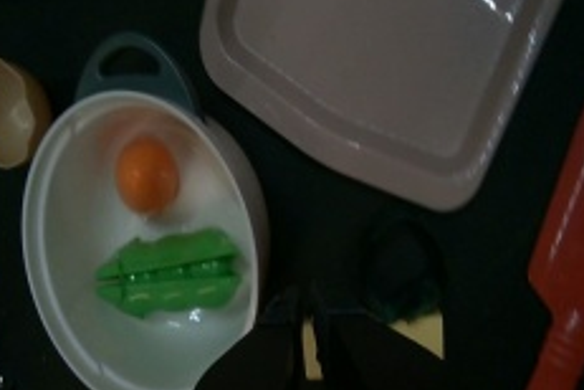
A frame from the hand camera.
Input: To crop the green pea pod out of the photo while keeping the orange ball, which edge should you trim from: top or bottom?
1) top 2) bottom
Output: 2)
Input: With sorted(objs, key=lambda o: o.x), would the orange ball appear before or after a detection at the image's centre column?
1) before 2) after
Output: 1)
